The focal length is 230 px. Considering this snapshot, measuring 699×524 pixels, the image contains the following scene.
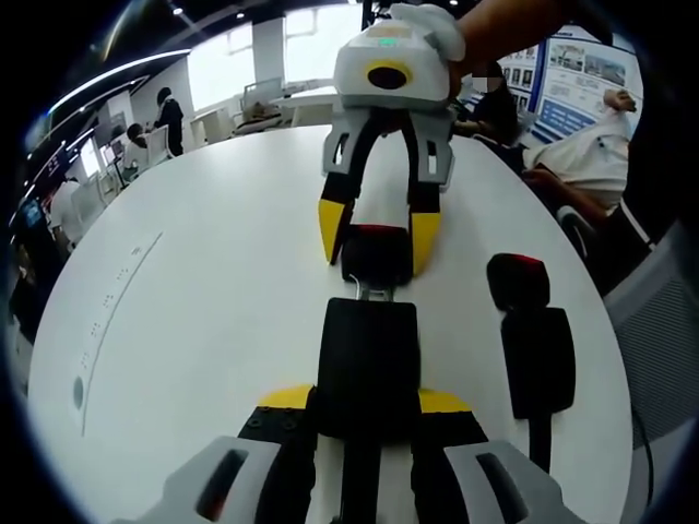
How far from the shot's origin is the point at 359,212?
234mm

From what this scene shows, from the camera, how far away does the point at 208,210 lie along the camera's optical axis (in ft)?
0.820

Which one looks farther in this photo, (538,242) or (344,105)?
(538,242)

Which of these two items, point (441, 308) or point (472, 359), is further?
point (441, 308)

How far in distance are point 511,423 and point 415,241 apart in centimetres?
14.6

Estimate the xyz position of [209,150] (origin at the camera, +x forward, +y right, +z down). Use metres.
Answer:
(0.469, -0.428, -0.373)

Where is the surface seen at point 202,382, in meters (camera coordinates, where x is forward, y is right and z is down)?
(0.119, -0.108, 0.069)

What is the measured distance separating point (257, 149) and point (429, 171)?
0.420m

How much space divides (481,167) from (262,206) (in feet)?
1.220

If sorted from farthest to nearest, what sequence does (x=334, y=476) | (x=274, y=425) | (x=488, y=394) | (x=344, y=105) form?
(x=344, y=105)
(x=488, y=394)
(x=334, y=476)
(x=274, y=425)

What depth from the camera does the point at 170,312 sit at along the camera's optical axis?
15.2 centimetres

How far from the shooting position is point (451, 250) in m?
0.199

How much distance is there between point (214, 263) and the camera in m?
0.188

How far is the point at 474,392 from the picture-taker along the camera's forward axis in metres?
0.121

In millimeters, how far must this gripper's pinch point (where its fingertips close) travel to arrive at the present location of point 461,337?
75

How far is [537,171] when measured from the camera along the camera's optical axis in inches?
23.62

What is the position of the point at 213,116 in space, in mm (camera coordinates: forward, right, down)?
(2692, -2634, -2974)

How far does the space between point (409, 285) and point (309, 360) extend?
0.091 metres

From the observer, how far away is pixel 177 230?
0.742 feet

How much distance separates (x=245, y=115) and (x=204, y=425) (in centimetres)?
280.1

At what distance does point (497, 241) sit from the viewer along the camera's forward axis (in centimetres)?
21.1

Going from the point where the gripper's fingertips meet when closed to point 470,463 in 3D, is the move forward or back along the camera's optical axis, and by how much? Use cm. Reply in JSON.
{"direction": "back", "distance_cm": 7.0}

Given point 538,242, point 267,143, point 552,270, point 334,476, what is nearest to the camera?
point 334,476

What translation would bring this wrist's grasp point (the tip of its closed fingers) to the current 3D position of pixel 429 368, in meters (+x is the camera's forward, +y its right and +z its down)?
(0.017, 0.040, -0.004)

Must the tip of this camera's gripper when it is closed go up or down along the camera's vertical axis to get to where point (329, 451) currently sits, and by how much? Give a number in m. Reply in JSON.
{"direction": "down", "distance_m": 0.034}

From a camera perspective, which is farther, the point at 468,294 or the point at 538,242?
the point at 538,242

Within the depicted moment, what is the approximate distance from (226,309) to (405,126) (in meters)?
0.207
